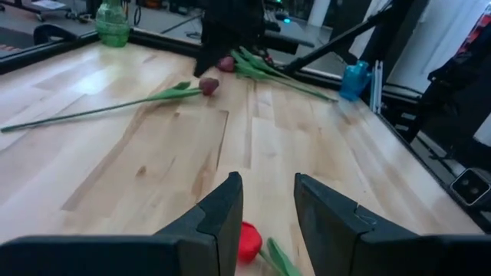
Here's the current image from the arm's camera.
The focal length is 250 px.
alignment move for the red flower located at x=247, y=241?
left by 1.1 cm, down by 9.8 cm

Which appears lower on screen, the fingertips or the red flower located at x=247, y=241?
the red flower located at x=247, y=241

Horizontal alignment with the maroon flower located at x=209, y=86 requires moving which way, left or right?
left

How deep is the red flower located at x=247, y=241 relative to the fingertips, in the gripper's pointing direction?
7.3 cm

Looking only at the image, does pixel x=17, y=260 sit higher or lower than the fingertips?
lower

